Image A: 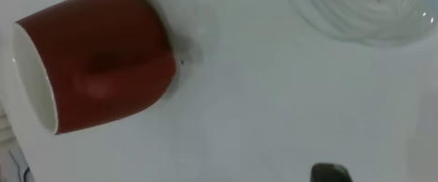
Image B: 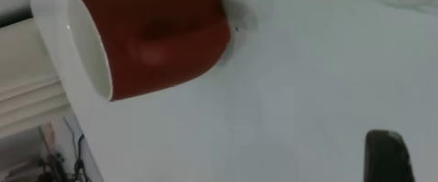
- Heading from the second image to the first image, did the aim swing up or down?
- up
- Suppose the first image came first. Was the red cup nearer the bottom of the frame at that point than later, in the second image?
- yes
